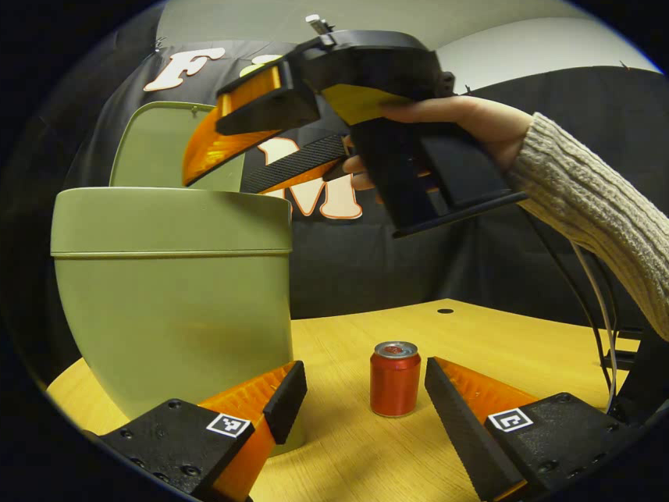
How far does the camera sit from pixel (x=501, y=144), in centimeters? 12.3
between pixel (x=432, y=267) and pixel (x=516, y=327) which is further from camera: pixel (x=432, y=267)
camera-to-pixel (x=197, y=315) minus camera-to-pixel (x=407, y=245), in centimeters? -73.9
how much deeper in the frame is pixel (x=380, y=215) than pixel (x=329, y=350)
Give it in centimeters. 34.8
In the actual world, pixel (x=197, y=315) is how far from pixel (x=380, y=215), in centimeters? 76.2
